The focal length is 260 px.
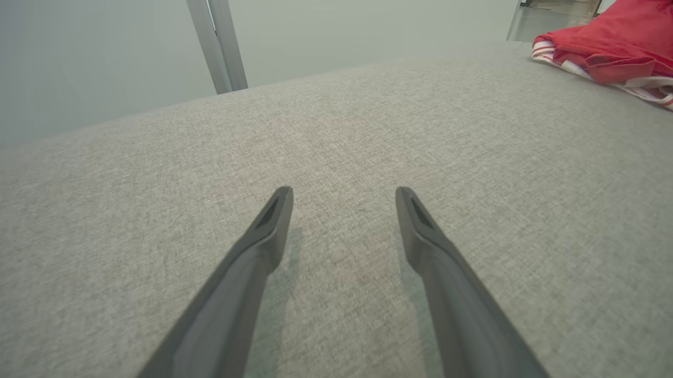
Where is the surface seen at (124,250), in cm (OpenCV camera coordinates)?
(-9.2, 3.0, 10.9)

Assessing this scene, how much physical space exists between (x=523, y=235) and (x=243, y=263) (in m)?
0.116

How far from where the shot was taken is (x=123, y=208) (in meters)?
0.128

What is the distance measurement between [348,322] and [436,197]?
7.4cm

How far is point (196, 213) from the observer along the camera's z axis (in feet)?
0.407

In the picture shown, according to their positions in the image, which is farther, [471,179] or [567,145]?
[567,145]

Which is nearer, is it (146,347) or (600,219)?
(146,347)

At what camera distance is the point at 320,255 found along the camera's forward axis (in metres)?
0.105

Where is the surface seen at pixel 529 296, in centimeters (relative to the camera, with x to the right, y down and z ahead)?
(7.2, 4.3, 9.1)

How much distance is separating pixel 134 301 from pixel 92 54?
1.758 feet

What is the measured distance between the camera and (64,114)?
43.5 centimetres

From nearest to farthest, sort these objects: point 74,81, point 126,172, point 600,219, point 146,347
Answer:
point 146,347 < point 600,219 < point 126,172 < point 74,81

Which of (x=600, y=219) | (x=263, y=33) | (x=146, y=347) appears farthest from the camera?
(x=263, y=33)

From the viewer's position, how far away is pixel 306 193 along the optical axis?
13.2cm

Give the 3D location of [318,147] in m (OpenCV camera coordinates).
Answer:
(-0.011, -0.021, 0.163)

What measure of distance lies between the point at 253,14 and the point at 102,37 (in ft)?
0.876

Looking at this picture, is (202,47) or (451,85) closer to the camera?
(451,85)

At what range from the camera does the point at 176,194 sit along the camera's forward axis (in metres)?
0.135

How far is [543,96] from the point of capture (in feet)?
0.729

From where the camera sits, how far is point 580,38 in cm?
26.4

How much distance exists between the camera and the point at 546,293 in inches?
3.62

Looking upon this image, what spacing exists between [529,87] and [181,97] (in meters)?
0.583
